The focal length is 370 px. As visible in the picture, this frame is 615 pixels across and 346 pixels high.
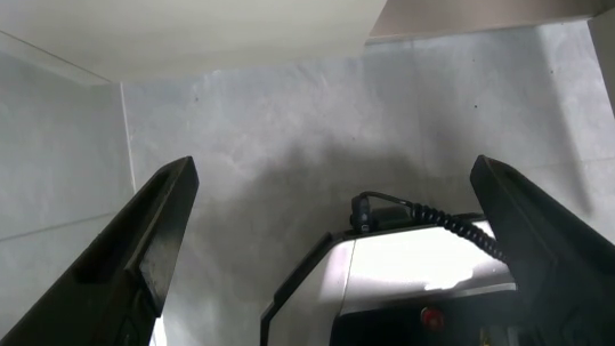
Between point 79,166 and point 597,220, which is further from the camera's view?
point 597,220

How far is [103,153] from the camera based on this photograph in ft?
2.07

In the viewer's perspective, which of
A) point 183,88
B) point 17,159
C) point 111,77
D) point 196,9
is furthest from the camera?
point 183,88

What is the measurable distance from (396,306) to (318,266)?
117mm

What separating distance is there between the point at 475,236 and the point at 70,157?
57.5 cm

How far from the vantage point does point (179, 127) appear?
0.71m

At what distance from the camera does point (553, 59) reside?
2.392ft

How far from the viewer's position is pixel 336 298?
0.48 meters

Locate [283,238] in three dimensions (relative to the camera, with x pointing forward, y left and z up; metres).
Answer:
(0.725, 0.048, -0.128)

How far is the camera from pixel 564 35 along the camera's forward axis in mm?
729

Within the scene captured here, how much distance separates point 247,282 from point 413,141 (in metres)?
0.43

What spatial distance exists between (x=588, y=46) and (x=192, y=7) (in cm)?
77.0

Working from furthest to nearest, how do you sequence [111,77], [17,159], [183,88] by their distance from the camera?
[183,88]
[111,77]
[17,159]

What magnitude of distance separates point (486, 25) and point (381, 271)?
16.63 inches

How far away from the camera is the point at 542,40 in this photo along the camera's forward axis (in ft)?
2.39

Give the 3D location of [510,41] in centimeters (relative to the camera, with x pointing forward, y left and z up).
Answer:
(72.7, -39.8, 25.7)

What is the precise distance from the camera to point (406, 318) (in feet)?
1.59

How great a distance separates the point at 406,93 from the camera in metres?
0.72

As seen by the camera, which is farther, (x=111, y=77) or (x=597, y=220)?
(x=597, y=220)

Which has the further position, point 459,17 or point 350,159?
point 350,159

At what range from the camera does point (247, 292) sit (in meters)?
0.72

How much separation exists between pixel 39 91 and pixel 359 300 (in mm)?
505

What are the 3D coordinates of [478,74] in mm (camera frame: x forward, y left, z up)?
(727, -335, 192)
